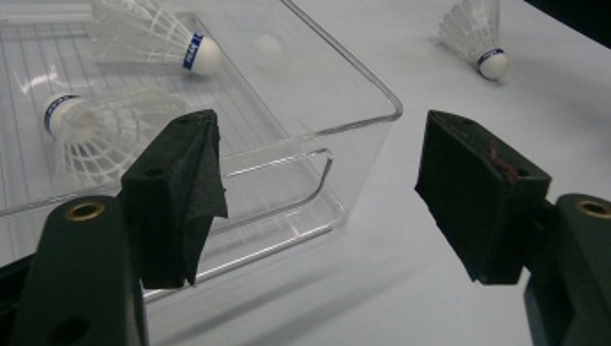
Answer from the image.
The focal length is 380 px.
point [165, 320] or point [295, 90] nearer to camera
Point [165, 320].
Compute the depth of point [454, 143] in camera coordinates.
9.3 cm.
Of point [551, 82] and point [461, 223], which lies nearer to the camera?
Point [461, 223].
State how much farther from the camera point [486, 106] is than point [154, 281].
25.7 cm.
